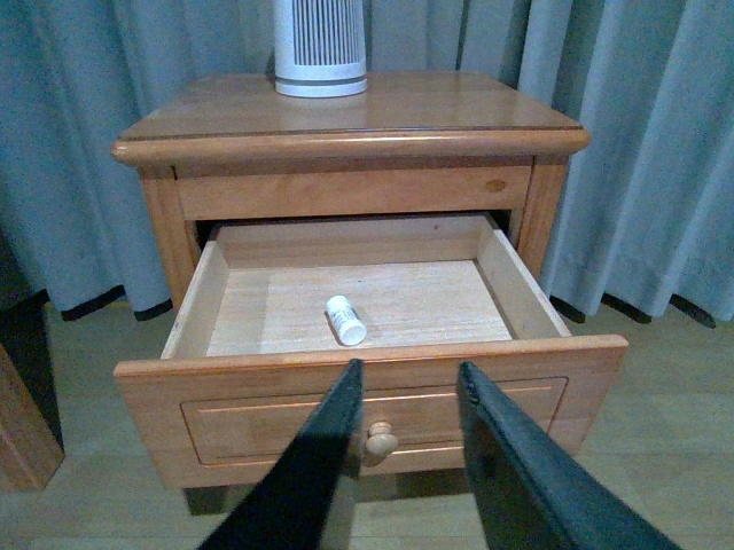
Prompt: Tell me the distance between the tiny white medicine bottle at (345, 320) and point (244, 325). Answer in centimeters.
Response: My estimate is 11.6 centimetres.

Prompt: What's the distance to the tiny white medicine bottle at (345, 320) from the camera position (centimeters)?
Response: Estimated at 46.6 centimetres.

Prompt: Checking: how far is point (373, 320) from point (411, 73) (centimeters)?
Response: My estimate is 46.9 centimetres.

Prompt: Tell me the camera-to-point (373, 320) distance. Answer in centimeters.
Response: It's roughly 50.8 centimetres from the lens.

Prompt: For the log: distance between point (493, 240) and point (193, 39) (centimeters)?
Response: Looks like 58.0 centimetres.

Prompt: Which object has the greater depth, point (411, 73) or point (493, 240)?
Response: That would be point (411, 73).

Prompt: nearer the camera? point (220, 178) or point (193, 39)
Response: Going with point (220, 178).

